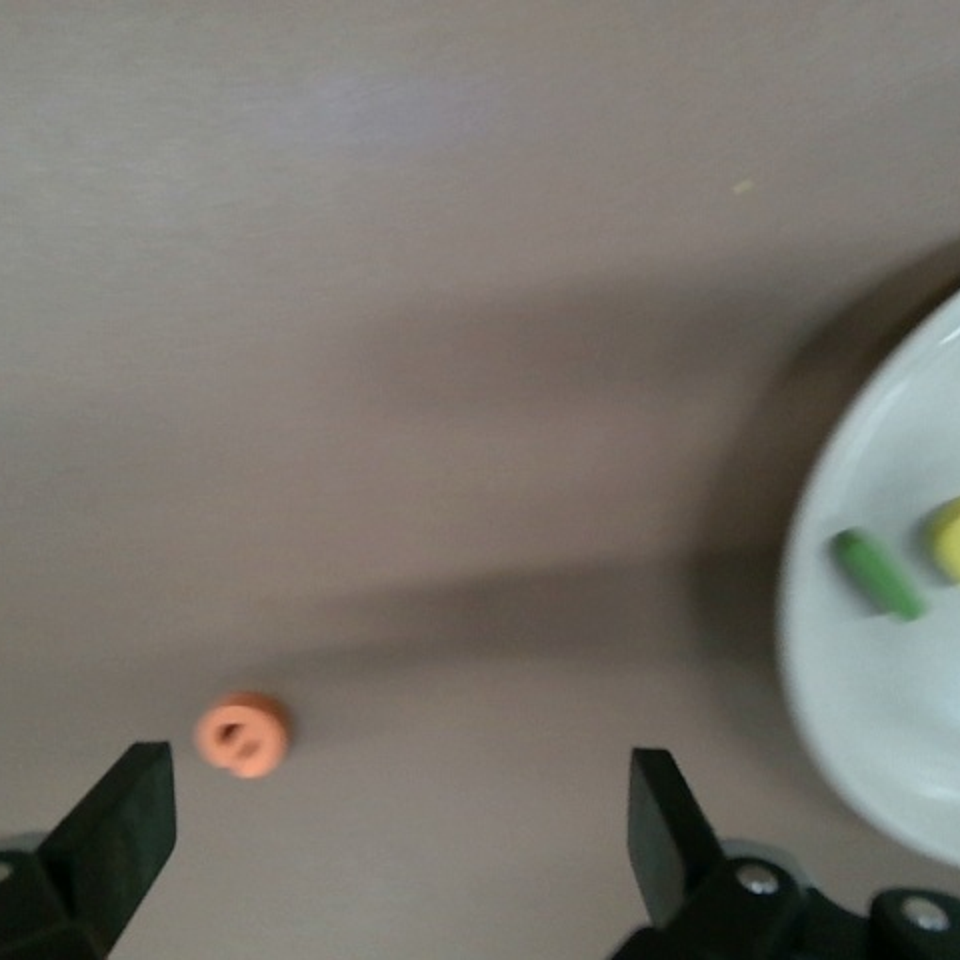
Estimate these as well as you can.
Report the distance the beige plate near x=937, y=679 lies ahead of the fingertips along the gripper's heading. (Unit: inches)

2.6 inches

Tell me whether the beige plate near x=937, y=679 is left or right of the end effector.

Right

